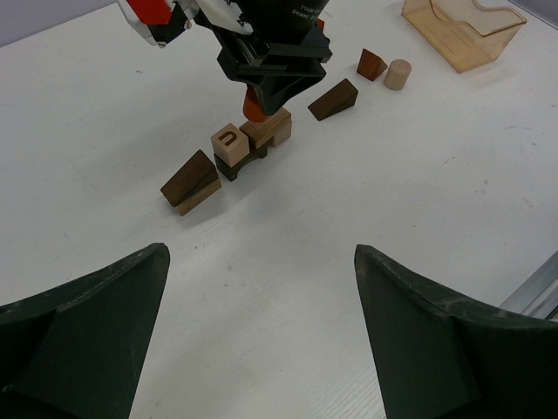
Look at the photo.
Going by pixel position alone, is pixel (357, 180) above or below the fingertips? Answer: Above
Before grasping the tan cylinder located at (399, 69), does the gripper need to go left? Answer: Nope
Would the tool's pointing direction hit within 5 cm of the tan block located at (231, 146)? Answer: Nope
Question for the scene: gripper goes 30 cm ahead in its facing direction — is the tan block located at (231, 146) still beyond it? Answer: Nope
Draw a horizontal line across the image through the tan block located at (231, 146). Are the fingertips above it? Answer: Nope
